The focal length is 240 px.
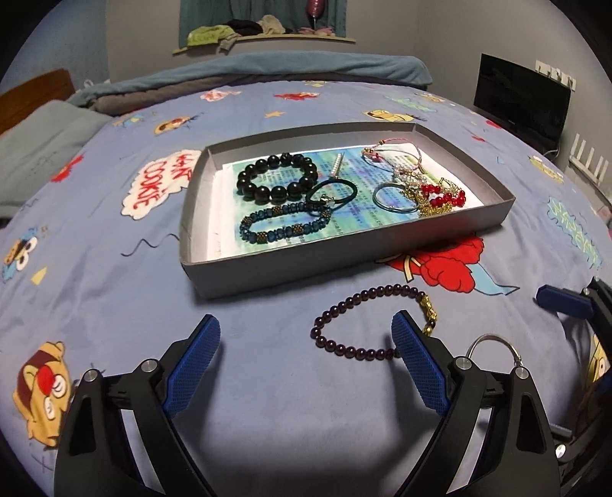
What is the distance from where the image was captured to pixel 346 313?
134mm

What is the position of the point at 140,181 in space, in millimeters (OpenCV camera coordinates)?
(-217, -93, 244)

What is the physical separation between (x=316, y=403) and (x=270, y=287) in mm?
77

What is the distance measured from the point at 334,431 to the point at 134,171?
0.39m

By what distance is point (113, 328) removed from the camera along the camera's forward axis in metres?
0.12

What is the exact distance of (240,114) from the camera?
0.44 meters

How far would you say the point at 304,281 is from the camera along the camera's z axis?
0.495 ft

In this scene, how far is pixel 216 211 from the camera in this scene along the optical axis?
20.4 centimetres

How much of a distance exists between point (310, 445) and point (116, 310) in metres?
0.16

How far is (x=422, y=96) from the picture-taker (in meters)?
0.69

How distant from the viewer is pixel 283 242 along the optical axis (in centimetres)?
17.4

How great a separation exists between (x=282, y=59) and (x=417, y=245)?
1057mm

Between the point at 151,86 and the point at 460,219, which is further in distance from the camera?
the point at 151,86

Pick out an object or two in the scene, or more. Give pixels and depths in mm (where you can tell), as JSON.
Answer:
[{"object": "silver wire bangle", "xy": [497, 346]}, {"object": "gold charm", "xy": [430, 309], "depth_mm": 129}, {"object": "bedspread", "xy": [115, 306], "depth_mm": 132}, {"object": "blue bead bracelet", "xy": [279, 226]}, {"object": "grey shallow box", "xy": [344, 250], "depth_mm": 141}, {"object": "rolled blanket", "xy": [268, 71], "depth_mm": 780}]

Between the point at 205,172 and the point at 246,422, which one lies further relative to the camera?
the point at 205,172

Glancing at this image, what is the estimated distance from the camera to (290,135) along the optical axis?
0.858 feet

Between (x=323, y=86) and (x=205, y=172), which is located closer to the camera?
(x=205, y=172)

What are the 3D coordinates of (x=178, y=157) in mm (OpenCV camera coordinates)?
(-183, -135, 281)
